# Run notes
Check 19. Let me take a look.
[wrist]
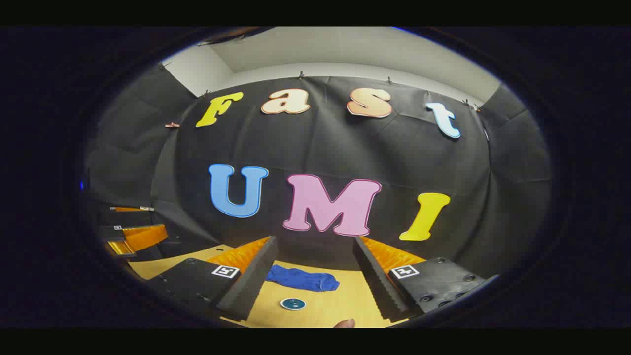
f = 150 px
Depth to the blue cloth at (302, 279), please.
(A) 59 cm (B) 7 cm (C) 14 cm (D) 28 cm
A
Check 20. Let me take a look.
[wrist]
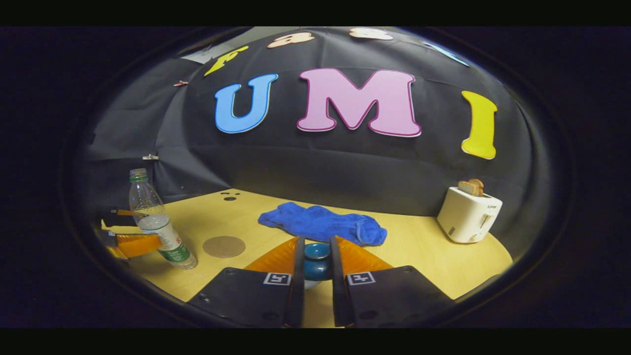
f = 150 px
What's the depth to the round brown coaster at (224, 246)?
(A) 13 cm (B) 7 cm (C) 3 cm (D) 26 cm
D
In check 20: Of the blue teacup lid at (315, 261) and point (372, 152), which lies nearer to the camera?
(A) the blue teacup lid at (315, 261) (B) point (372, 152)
A
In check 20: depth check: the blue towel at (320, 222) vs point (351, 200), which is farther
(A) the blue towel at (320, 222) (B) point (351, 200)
B
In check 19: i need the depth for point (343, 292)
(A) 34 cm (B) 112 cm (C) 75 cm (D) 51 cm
D
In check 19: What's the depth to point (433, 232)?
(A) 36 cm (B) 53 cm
B
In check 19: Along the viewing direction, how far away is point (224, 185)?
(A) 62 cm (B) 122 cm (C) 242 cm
A
